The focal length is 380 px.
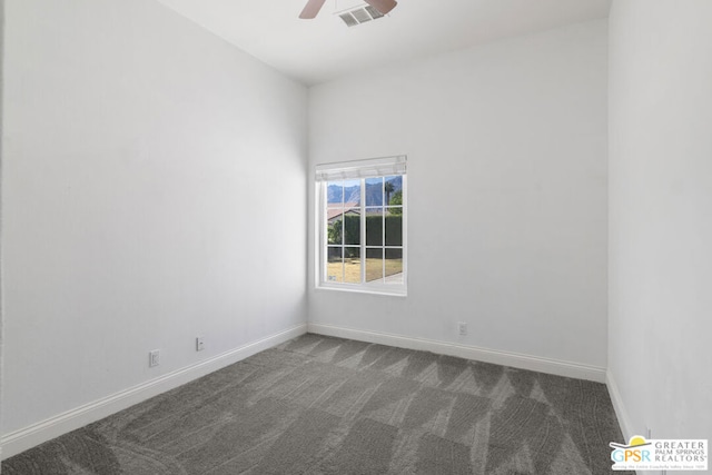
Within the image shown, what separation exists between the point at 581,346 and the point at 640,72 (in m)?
2.18

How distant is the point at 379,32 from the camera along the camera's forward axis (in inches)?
135

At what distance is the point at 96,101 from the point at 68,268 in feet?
3.71

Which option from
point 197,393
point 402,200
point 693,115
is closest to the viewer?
point 693,115

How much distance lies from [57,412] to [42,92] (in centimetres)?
198

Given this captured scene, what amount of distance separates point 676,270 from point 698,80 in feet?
2.37

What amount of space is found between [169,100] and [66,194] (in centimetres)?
109

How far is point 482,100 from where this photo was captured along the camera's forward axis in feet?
11.8

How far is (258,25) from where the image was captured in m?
3.28

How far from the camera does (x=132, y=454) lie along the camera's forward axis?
2.21m

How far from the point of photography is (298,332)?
446cm

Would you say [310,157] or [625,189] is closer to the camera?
[625,189]

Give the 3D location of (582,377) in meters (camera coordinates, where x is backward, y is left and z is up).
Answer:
(-3.19, -1.90, -1.18)

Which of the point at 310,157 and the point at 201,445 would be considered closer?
the point at 201,445

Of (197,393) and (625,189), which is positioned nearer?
(625,189)

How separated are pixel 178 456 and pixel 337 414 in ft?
3.30

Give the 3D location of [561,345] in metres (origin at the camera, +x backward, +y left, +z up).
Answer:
(-3.29, -1.79, -0.94)

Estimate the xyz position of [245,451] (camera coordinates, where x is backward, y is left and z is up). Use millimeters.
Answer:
(-2238, 654, -1262)

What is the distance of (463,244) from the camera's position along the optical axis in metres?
3.70

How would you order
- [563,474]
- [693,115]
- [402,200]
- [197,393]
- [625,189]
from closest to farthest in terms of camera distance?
[693,115] → [563,474] → [625,189] → [197,393] → [402,200]

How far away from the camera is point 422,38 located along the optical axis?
11.5ft

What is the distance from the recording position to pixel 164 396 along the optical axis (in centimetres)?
292

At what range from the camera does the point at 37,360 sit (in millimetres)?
2281
